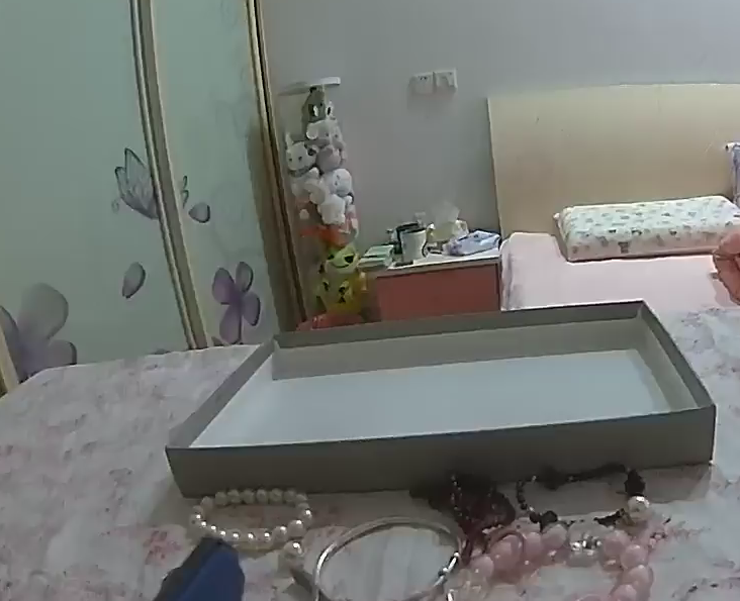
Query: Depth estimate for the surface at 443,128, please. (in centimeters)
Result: It's about 239.0 cm away.
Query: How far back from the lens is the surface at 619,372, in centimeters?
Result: That's 43.7 cm.
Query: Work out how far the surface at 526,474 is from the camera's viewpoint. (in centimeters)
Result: Around 32.1 cm.
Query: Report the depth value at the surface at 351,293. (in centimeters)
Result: It's 240.5 cm away.
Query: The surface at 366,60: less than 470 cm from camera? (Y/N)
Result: Y.
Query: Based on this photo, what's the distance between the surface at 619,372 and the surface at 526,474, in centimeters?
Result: Around 16.0 cm.
